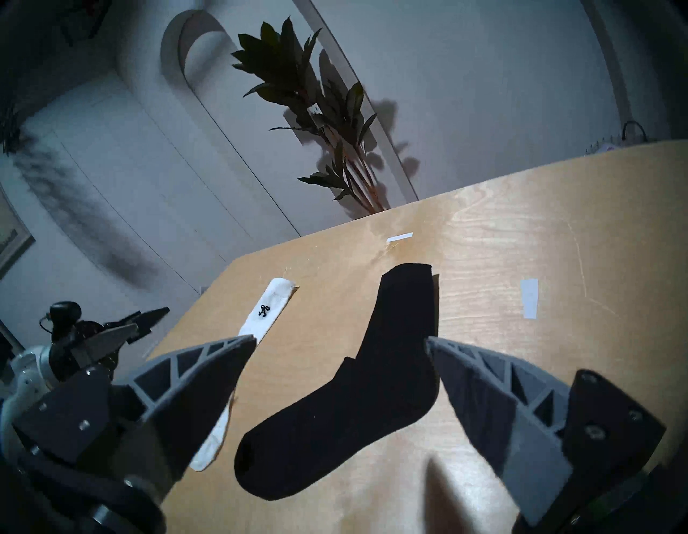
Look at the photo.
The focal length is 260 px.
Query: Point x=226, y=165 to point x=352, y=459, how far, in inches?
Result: 95.6 in or so.
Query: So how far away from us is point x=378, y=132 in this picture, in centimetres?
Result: It's 159.9 cm away.
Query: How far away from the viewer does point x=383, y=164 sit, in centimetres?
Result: The depth is 164.0 cm.
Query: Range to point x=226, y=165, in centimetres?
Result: 216.6 cm from the camera.
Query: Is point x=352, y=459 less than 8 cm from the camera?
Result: no
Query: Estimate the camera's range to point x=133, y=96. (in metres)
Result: Close to 1.913 m.
